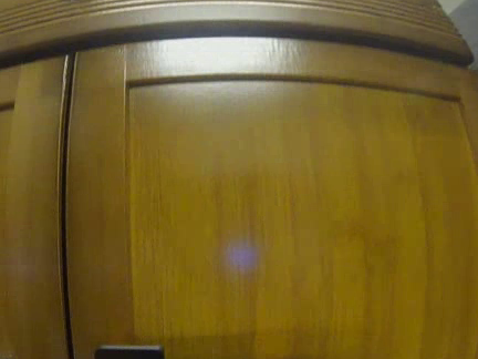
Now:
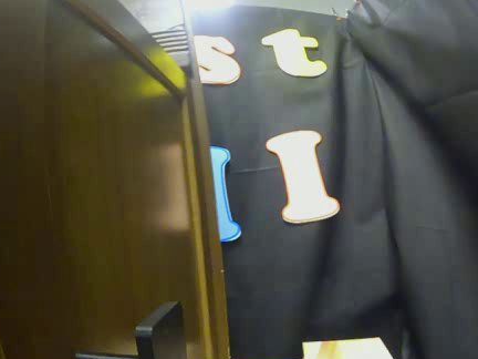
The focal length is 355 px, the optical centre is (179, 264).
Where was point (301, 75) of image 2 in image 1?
hidden
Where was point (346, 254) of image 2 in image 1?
hidden
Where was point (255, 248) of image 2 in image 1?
hidden
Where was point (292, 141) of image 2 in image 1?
hidden
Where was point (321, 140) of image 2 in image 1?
hidden
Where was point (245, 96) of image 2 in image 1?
hidden
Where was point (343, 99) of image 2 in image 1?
hidden
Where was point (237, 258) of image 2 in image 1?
hidden
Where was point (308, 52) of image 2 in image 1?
hidden
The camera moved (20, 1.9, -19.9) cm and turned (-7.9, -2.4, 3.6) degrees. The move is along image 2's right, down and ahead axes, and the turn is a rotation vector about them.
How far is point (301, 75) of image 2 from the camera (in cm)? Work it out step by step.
Same point in image 1: hidden, so can't triangulate
Depth ≈ 100.6 cm
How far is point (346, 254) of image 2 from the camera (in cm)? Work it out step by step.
Same point in image 1: hidden, so can't triangulate
Depth ≈ 100.3 cm
